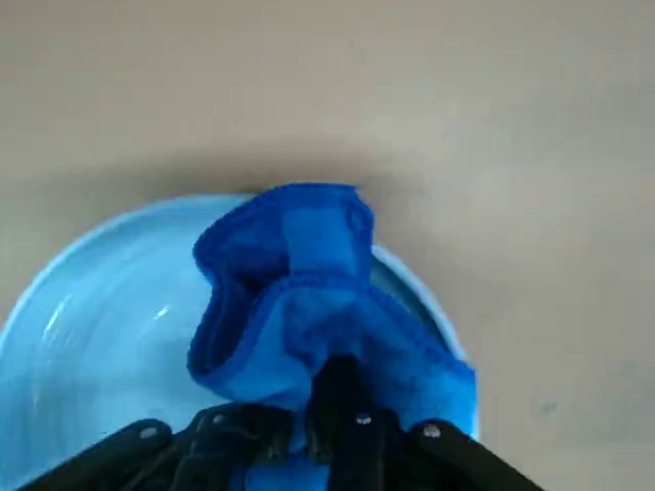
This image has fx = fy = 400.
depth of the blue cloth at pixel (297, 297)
Roughly 0.119 m.
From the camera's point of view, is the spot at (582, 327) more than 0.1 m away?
Yes.
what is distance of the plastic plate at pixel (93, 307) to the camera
Roughly 0.164 m.
